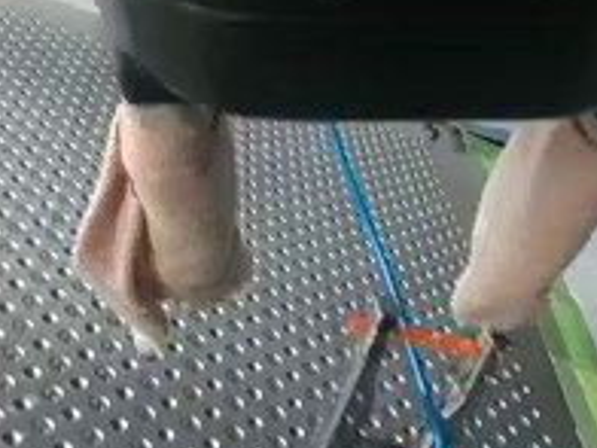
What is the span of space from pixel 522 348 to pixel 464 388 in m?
0.355

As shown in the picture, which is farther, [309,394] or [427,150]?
[427,150]

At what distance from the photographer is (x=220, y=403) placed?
424mm

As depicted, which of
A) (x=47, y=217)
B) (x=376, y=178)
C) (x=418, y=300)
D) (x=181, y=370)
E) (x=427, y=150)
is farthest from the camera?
(x=427, y=150)

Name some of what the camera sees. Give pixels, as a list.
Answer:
- blue cable [382,248]

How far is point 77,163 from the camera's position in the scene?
573 mm

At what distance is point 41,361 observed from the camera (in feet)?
1.338

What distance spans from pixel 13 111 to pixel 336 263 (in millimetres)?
233

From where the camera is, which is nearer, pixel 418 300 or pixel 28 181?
pixel 28 181

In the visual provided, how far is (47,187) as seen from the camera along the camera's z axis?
53.4 centimetres

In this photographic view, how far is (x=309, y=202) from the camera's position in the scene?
0.636 meters

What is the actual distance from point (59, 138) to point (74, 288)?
0.523ft

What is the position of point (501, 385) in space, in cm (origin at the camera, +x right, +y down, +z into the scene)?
(11.3, 9.0, 51.6)

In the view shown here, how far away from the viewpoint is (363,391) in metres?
0.215

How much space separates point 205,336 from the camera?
462 millimetres

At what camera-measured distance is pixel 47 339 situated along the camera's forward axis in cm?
42.1

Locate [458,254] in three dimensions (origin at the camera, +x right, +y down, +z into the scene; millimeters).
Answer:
(112, 21, 646)
